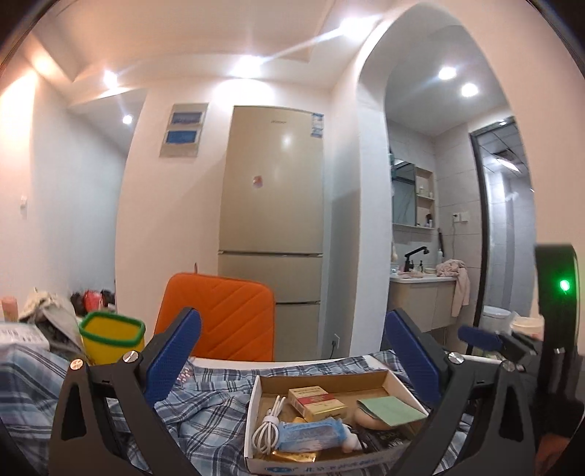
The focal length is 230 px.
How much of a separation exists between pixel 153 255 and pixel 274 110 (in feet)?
4.187

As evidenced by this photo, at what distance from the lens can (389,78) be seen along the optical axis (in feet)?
4.289

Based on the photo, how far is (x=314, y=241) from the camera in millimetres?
1134

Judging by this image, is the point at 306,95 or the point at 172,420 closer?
the point at 172,420

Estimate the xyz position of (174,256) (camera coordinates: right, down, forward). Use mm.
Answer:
(-832, 83, 1449)

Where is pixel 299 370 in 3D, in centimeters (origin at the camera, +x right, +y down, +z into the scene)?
(1.8, 27.2, 43.3)

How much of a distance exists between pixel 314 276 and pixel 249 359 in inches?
27.26

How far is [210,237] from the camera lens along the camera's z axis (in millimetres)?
1503

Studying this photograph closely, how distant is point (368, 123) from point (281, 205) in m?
0.869

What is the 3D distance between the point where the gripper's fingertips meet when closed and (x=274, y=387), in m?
0.289

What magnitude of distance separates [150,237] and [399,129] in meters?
2.433

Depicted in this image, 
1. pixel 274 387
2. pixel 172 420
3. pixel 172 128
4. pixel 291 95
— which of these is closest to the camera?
pixel 172 420

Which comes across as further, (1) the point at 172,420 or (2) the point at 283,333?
(2) the point at 283,333

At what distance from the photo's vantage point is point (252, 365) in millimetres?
448

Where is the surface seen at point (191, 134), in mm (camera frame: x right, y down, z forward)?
(-777, -856, 1472)

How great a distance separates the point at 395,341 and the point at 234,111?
50.59 inches

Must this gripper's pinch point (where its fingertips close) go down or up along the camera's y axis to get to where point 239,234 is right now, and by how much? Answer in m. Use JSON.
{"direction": "up", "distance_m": 0.084}

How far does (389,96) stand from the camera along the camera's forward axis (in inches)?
60.08

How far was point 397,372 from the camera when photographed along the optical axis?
0.346 meters

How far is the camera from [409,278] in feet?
4.461

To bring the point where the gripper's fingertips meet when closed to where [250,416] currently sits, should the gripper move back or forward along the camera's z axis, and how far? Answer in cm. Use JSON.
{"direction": "forward", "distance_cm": 9.2}

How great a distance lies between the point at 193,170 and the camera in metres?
1.480

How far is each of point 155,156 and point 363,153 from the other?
152.3 centimetres

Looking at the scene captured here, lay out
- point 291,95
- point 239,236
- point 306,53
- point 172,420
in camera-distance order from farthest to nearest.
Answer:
1. point 291,95
2. point 306,53
3. point 239,236
4. point 172,420

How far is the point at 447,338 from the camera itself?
5.312 ft

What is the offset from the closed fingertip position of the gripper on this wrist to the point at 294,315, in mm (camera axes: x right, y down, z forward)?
(14, 325, 972)

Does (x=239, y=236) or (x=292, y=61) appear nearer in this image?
(x=239, y=236)
